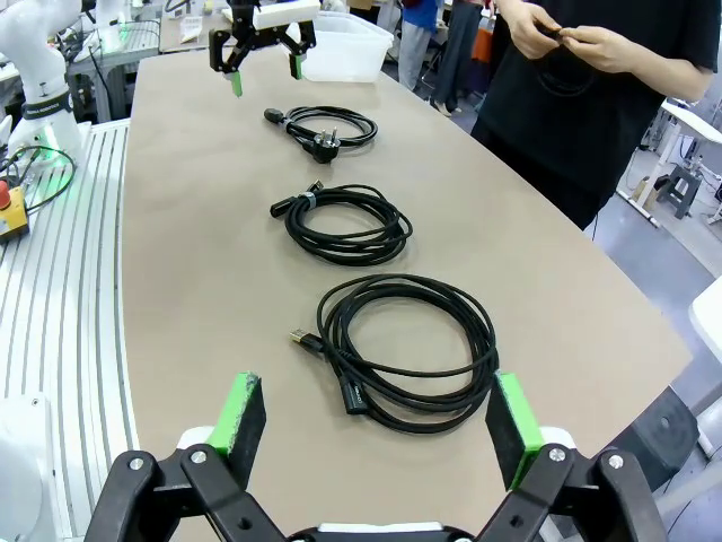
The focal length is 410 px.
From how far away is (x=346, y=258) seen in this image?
1.342 feet

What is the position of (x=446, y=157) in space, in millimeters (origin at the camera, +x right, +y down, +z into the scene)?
(136, -201, 634)

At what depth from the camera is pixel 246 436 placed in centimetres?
10.9

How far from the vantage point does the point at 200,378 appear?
29.9 cm

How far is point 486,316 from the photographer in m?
0.363

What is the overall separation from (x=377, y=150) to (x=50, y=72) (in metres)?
0.748

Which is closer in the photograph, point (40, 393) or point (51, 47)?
point (40, 393)

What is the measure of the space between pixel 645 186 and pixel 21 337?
360.7 cm

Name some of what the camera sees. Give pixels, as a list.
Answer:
- cables [384,237]

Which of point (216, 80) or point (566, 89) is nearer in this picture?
point (566, 89)

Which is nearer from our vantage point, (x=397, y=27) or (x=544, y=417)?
(x=544, y=417)

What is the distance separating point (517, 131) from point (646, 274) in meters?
2.038

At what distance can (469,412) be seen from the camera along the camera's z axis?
0.309 metres

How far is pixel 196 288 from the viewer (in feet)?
1.192

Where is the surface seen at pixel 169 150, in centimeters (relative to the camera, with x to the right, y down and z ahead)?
(-28.5, -19.3, 53.5)

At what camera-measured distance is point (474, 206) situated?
539 millimetres

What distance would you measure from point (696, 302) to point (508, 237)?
0.360 metres

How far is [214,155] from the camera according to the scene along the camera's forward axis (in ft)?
1.766
